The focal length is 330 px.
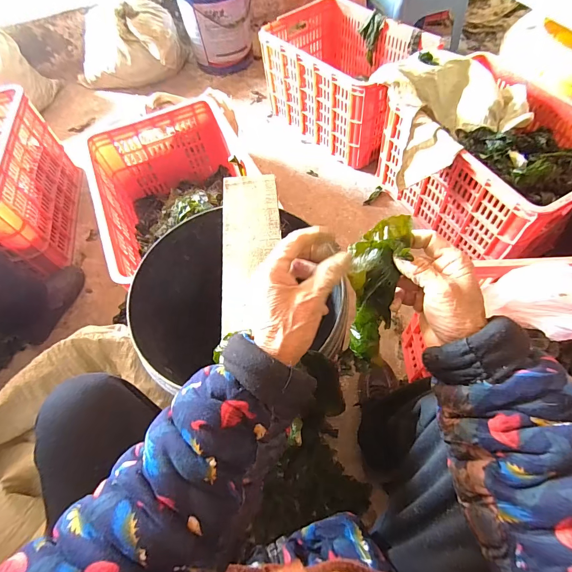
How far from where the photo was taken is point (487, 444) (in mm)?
250

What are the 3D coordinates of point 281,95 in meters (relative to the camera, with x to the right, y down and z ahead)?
(-0.012, -0.692, 1.222)

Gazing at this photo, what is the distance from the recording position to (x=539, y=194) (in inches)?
28.30

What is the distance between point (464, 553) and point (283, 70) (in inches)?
51.07

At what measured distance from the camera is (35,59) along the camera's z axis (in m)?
1.46

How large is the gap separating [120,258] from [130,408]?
1.256ft

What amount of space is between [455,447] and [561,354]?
505 mm

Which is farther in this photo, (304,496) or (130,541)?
(304,496)

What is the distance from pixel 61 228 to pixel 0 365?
416 millimetres

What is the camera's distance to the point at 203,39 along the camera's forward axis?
1387mm

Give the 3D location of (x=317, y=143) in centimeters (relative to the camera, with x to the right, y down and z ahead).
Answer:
(11.6, -51.0, 120.1)

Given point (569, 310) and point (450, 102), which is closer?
point (569, 310)

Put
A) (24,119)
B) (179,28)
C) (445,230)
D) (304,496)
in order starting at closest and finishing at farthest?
1. (304,496)
2. (445,230)
3. (24,119)
4. (179,28)

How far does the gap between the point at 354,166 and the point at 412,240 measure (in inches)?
35.35

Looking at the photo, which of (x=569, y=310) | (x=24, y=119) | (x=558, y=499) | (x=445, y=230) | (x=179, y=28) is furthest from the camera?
(x=179, y=28)

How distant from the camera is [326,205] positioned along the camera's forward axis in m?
1.07

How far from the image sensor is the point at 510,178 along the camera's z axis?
72.2 cm

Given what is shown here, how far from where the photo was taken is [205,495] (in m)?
0.23

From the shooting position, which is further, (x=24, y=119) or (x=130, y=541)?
(x=24, y=119)

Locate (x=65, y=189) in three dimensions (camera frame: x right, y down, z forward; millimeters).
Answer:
(-712, -311, 1126)

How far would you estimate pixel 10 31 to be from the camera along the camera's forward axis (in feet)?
4.55

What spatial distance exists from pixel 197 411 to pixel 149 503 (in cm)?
6.7

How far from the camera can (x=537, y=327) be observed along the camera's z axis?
57.7 cm
